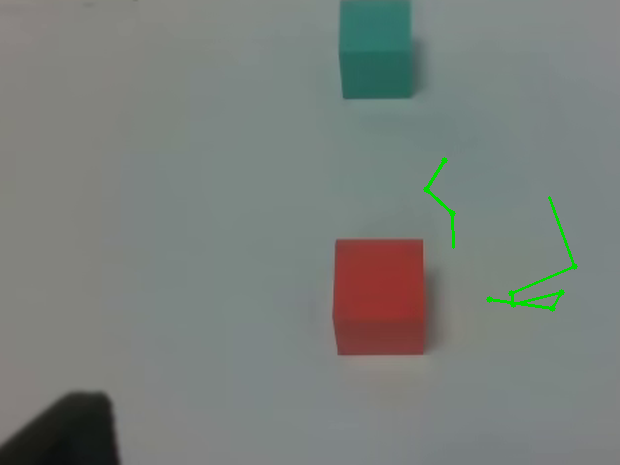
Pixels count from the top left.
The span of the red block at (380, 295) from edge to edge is 4.7 cm.
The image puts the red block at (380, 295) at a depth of 34.4 cm.
